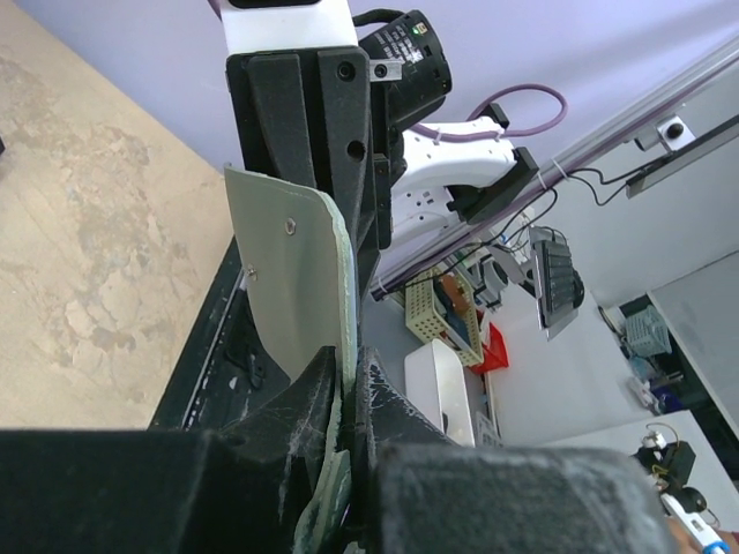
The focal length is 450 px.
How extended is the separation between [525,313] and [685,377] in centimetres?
111.3

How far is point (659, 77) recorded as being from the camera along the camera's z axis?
2.386 feet

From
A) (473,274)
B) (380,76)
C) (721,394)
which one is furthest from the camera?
(721,394)

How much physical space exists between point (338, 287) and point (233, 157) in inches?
30.09

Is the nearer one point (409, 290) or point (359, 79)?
point (359, 79)

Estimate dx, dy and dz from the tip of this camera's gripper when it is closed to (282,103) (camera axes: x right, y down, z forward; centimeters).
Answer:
(-3.1, -9.9, 4.0)

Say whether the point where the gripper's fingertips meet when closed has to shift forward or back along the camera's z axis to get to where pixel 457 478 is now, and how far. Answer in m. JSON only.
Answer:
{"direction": "back", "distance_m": 0.117}

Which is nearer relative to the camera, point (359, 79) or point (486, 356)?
point (359, 79)

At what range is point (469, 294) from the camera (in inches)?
49.78

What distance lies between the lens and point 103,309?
19.74 inches

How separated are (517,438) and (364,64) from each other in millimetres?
3019

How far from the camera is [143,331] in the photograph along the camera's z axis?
20.73 inches

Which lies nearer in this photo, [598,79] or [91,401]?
[91,401]

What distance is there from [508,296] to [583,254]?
900mm

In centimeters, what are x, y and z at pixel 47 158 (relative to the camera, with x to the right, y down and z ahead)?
(-40.1, -15.0, 54.4)

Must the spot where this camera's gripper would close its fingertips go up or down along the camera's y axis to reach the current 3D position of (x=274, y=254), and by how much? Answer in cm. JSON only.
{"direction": "up", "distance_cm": 3.6}

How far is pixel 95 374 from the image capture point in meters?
0.460

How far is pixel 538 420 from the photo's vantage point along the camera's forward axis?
280.8cm

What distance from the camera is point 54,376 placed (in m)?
0.429

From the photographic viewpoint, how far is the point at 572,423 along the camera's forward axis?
2.639 metres

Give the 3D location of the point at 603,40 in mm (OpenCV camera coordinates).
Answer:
(354, -373, 690)

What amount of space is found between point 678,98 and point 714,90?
0.343ft

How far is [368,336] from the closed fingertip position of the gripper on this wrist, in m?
0.744

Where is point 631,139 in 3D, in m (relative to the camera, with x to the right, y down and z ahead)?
(0.433, -0.240, 0.752)

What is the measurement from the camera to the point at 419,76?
0.909 ft

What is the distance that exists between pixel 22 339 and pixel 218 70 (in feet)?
1.659

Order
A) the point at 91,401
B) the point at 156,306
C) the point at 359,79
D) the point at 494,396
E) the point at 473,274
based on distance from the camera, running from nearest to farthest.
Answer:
the point at 359,79
the point at 91,401
the point at 156,306
the point at 473,274
the point at 494,396
